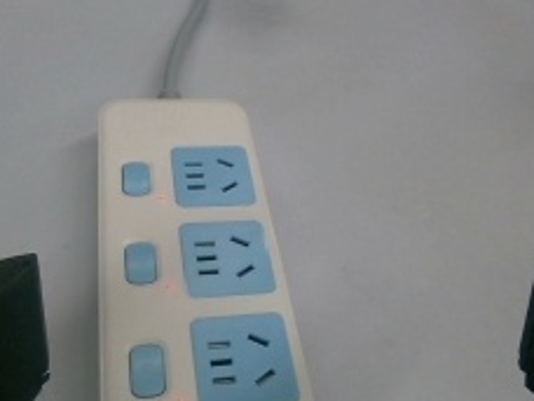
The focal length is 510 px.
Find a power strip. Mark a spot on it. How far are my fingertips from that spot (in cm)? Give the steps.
Where the fingertips would meet: at (282, 268), depth ≈ 11.2 cm
Power strip: at (207, 392), depth ≈ 16.8 cm
Ahead = object depth - fingertip depth = 16.8 - 11.2 = 5.6 cm
Right of the fingertips ≈ -2.0 cm
Down from the fingertips ≈ 4.5 cm
Distance = √(ahead² + right² + down²) = √(5.6² + (-2.0)² + 4.5²) = 7.5 cm
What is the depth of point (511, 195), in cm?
27.8
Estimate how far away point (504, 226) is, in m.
0.27
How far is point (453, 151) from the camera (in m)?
0.29
